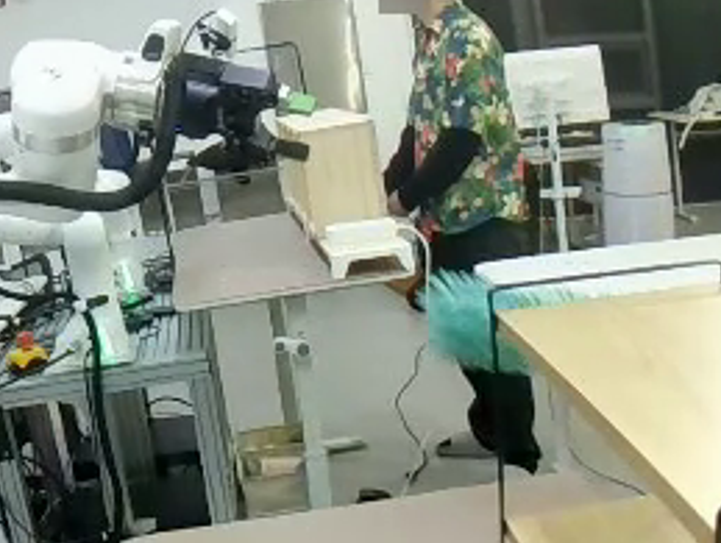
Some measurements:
Camera distance of point <329, 51>?
1) 2.64 meters
2) 5.19 meters
3) 1.34 meters
4) 0.68 meters
Answer: 2
Answer this for the image: point <627, 29> closer to the camera than point <51, 480>?
1) Yes
2) No
Answer: 2
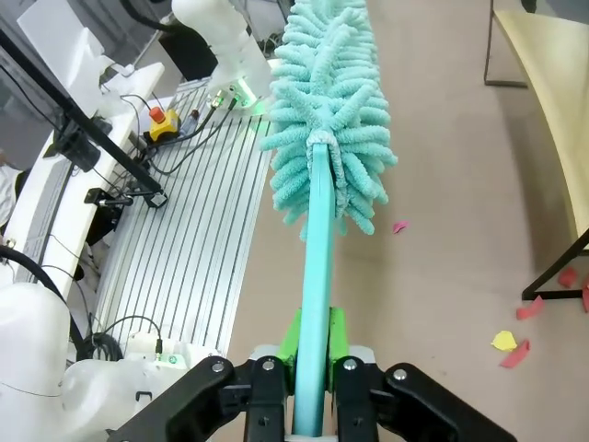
Camera distance of point <184, 108>?
1) 2.47 meters
2) 1.44 meters
3) 0.83 meters
Answer: 3
Answer this for the image: point <304, 104> closer to the camera than point <455, 227>?
1) No
2) Yes
Answer: 2
